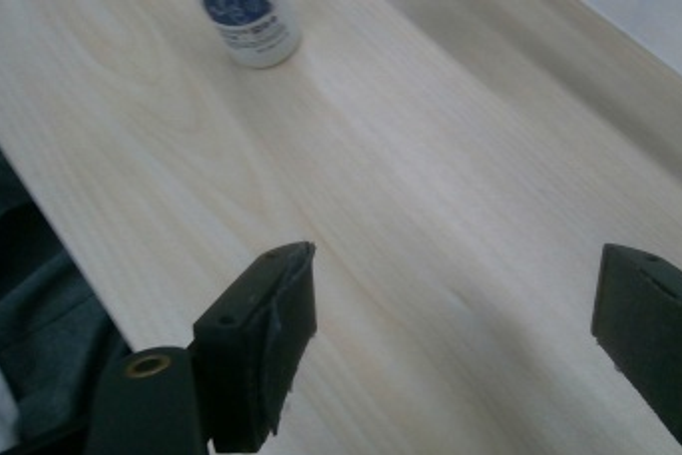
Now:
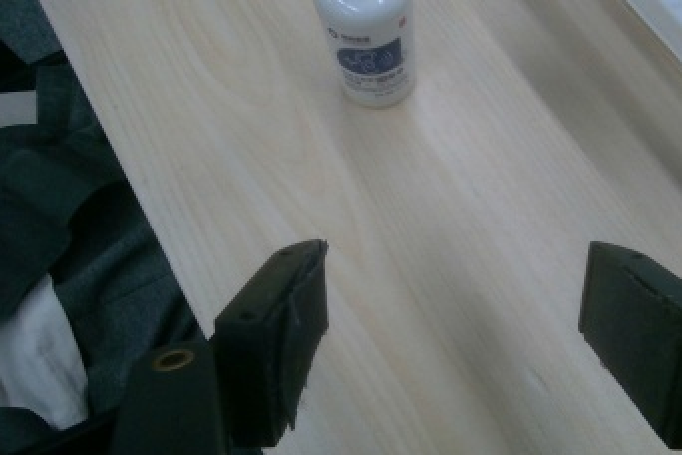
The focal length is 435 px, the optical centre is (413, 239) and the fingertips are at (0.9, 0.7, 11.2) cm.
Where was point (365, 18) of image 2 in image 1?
out of view
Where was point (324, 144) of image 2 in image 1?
[217, 110]
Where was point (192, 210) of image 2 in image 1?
[89, 194]
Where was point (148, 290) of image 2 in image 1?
[79, 310]
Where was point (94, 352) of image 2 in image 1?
[25, 383]
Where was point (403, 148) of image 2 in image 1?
[296, 101]
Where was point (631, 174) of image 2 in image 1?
[523, 89]
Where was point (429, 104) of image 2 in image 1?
[317, 57]
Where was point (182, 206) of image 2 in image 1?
[78, 192]
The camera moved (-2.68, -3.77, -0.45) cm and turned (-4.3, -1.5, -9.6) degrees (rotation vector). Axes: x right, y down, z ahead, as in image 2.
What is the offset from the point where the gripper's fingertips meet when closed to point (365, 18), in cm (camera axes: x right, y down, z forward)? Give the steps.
Match in image 1: out of view, so can't triangulate
Depth ≈ 12.8 cm
Right of the camera = (x - centre x) · depth / focal length = (365 - 413) · 12.8 / 435 = -1.4 cm
Down from the camera = (y - centre y) · depth / focal length = (18 - 239) · 12.8 / 435 = -6.5 cm
From the fingertips = (right, down, depth) - fingertips = (-1.4, -6.5, 12.8) - (0.9, 0.7, 11.2) = (-2.3, -7.2, 1.6) cm
If I closed now, would that point be between the fingertips? no
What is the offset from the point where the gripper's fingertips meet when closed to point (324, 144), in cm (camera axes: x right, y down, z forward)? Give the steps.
Match in image 1: (217, 110)
Lens distortion: small
With the camera's turn undone = (217, 110) rotated by (4.3, 1.5, 9.6) degrees = (252, 45)
Shift in y = 45 - 144 = -99 px
Pixels from centre = 45 - 239 = -194 px
Depth = (focal length · move down - pixels from centre · move ahead) / shift = (435 · (-3.77) - (-194) · (-0.45)) / (-99) = (-1639.95 - 87.3) / (-99) = -1727.25 / (-99) = 17.4 cm
Right of the camera = (x - centre x) · depth / focal length = (324 - 413) · 17.4 / 435 = -3.6 cm
Down from the camera = (y - centre y) · depth / focal length = (144 - 239) · 17.4 / 435 = -3.8 cm
From the fingertips = (right, down, depth) - fingertips = (-3.6, -3.8, 17.4) - (0.9, 0.7, 11.2) = (-4.5, -4.5, 6.2) cm
If I closed now, would that point be between the fingertips? no
